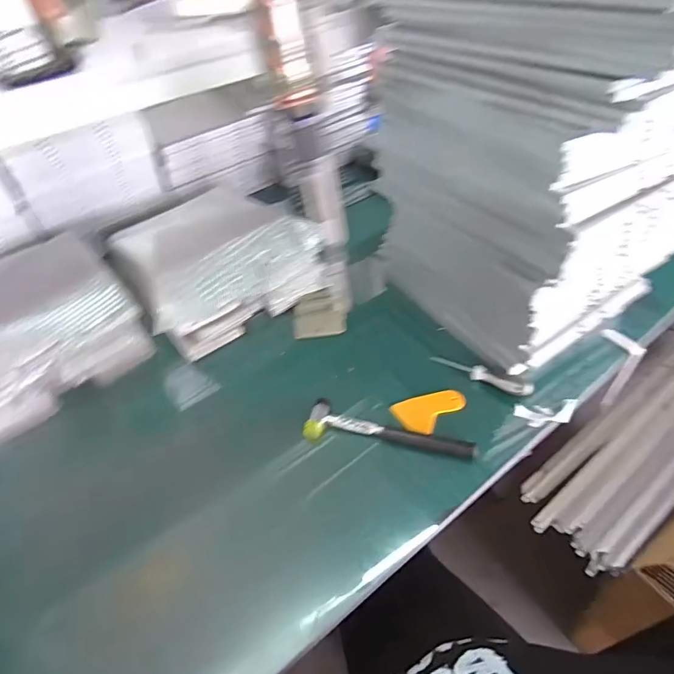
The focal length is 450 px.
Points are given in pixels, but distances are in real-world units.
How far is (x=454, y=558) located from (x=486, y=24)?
1060mm

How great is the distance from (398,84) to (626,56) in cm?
28.9

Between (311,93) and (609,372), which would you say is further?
(609,372)

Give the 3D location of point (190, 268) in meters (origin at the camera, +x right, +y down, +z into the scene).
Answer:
(-0.271, -0.127, 0.837)

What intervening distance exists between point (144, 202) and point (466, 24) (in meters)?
0.779

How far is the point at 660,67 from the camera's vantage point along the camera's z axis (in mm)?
381

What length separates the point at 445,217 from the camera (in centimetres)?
67.2

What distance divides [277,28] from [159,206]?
84.5 cm

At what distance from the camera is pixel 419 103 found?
1.996 feet

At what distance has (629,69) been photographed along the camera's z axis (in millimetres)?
401

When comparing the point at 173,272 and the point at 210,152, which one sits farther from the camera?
the point at 210,152

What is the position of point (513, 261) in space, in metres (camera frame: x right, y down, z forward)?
(0.225, -0.096, 0.575)

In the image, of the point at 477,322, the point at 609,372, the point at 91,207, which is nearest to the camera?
the point at 477,322

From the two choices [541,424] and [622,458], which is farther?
[622,458]

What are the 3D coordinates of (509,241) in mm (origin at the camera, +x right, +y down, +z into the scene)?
(216, -119, 566)

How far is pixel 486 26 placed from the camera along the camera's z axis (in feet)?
1.631

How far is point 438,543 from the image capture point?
1096 mm

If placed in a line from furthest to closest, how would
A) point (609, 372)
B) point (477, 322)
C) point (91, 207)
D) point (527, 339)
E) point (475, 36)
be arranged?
point (91, 207)
point (609, 372)
point (477, 322)
point (527, 339)
point (475, 36)

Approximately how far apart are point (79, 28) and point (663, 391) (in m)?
1.138

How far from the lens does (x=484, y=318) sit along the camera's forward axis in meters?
0.696

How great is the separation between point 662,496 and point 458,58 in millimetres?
755

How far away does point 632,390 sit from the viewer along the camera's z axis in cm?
91.6

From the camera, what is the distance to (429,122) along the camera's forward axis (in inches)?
24.29
